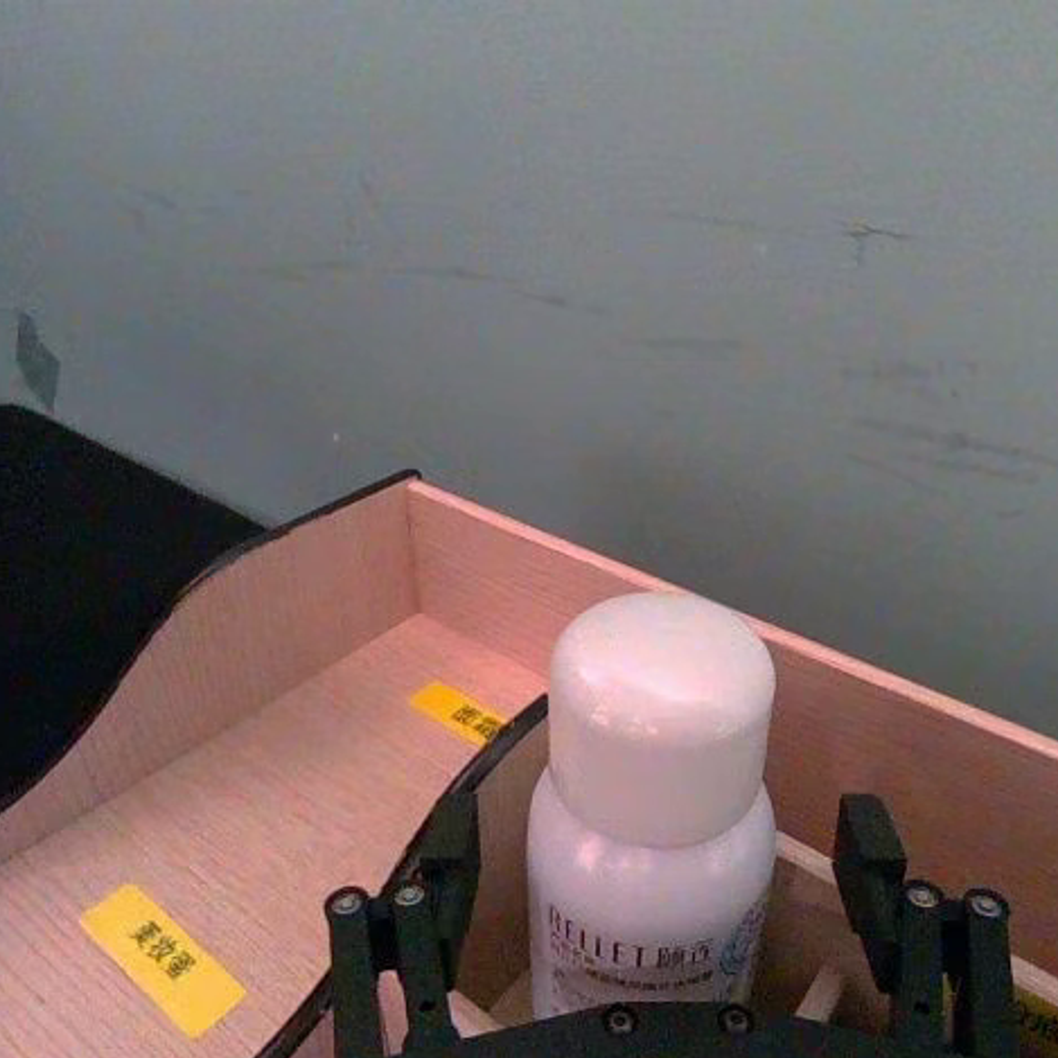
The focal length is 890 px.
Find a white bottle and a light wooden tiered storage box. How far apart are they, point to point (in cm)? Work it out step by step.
White bottle: pixel (650, 824), depth ≈ 13.4 cm
Light wooden tiered storage box: pixel (258, 768), depth ≈ 26.0 cm
Offset across the image ≈ 11.3 cm
Depth offset = 26.0 - 13.4 = 12.6 cm
Total distance = √(offset across the image² + depth offset²) = √(11.3² + 12.6²) = 16.9 cm
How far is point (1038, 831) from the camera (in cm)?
20.7
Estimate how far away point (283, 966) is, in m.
0.21
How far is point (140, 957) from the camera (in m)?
0.21
